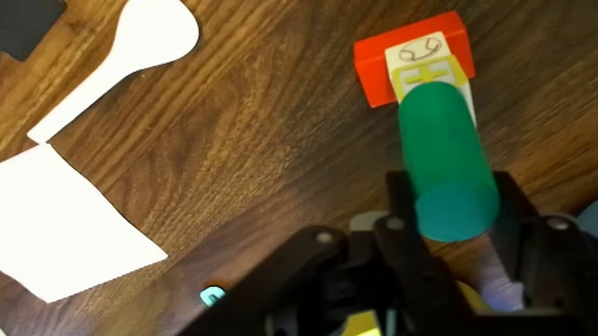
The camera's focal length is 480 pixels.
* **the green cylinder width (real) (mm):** 27
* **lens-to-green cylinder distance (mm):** 162
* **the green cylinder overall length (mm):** 62
